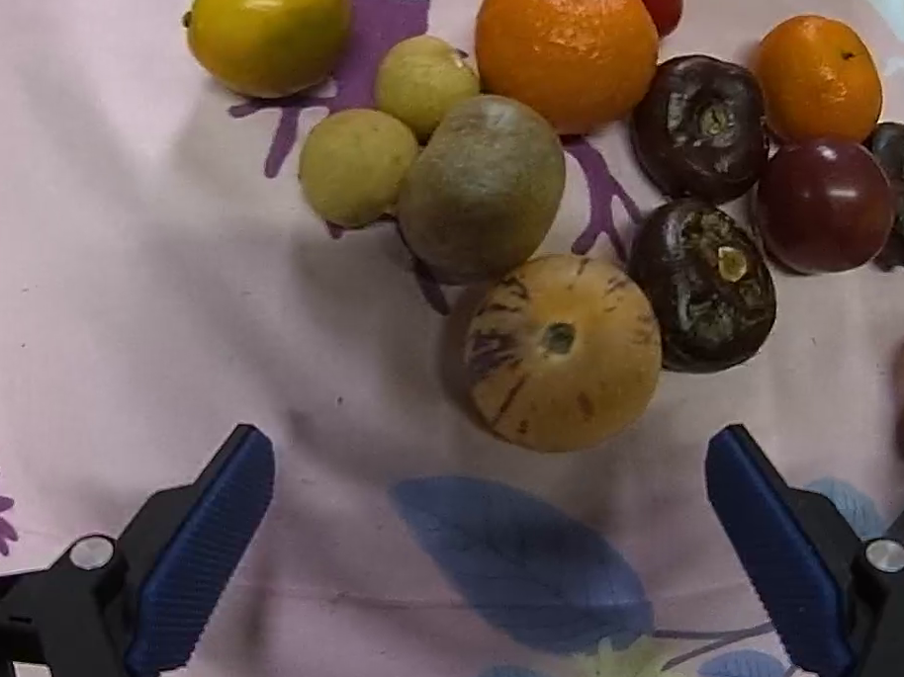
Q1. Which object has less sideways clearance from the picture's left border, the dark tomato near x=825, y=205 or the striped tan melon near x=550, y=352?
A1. the striped tan melon

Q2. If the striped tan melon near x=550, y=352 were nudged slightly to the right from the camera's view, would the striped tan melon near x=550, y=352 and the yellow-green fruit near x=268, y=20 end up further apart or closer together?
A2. further apart

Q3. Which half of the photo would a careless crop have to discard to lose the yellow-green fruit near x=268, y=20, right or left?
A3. left

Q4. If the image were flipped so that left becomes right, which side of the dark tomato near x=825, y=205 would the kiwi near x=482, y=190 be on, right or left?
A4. right

